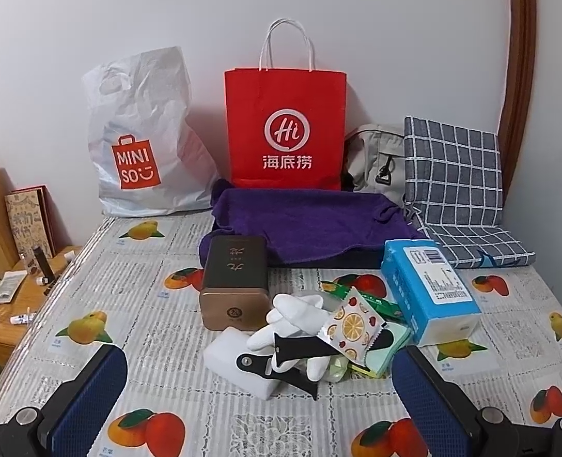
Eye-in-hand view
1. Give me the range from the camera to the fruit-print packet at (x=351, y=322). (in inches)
The fruit-print packet at (x=351, y=322) sits about 12 inches away.
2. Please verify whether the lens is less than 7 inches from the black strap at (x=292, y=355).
nope
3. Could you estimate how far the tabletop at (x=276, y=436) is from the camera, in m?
0.26 metres.
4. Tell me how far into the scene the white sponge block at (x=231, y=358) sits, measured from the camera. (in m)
Somewhere near 0.30 metres.
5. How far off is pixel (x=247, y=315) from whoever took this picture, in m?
Around 0.36 metres.
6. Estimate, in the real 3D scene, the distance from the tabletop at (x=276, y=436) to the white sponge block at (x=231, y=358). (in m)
Looks like 0.09 metres.
